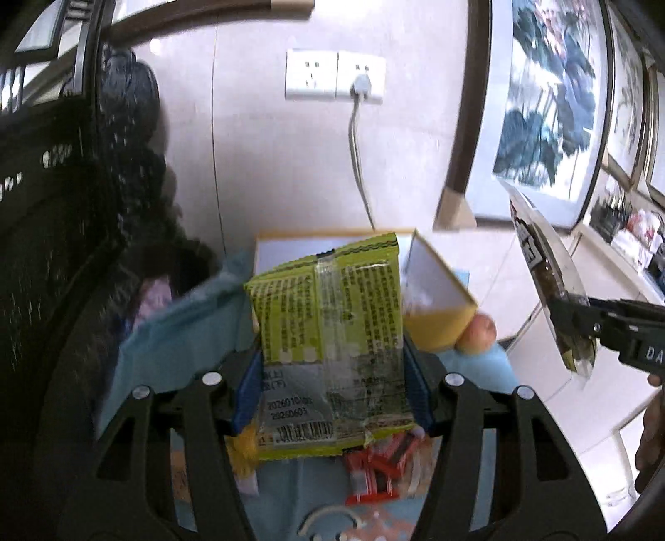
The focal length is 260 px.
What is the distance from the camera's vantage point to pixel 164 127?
0.346 metres

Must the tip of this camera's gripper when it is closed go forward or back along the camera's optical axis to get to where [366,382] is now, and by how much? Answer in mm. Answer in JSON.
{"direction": "back", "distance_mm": 34}

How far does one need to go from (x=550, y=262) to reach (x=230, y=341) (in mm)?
437

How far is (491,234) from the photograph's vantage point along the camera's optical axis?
61.2 centimetres

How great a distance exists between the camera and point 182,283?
0.457 meters

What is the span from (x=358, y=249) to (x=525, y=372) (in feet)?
4.673

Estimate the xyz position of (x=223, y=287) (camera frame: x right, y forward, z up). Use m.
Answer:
(-0.200, 0.443, -0.042)

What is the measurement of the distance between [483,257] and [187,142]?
0.795m

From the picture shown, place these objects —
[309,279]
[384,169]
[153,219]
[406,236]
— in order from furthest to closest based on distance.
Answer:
[406,236]
[384,169]
[153,219]
[309,279]

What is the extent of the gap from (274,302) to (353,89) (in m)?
0.412

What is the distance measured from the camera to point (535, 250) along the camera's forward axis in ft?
0.471

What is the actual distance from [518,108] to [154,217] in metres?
0.773

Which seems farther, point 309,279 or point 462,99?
point 462,99

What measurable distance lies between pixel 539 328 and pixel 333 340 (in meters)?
1.322

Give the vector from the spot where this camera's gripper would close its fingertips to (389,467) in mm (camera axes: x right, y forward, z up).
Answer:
(66, 85, -194)

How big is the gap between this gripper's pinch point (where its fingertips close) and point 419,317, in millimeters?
224

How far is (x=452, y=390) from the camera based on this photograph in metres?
0.067

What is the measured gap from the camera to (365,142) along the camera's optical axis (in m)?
0.435

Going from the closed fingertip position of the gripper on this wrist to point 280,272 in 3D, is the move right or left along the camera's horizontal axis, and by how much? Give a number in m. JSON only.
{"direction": "left", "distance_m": 0.025}

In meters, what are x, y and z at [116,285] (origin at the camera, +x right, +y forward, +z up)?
(-0.392, 0.341, -0.038)

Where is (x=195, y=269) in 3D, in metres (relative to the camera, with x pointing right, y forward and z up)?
(-0.263, 0.447, -0.009)

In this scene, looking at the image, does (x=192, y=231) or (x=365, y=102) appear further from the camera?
(x=192, y=231)

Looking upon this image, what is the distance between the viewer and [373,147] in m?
0.442

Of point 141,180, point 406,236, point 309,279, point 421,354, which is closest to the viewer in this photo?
point 421,354

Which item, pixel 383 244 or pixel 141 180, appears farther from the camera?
pixel 141 180

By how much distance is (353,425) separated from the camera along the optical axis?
0.309ft

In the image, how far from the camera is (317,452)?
91mm
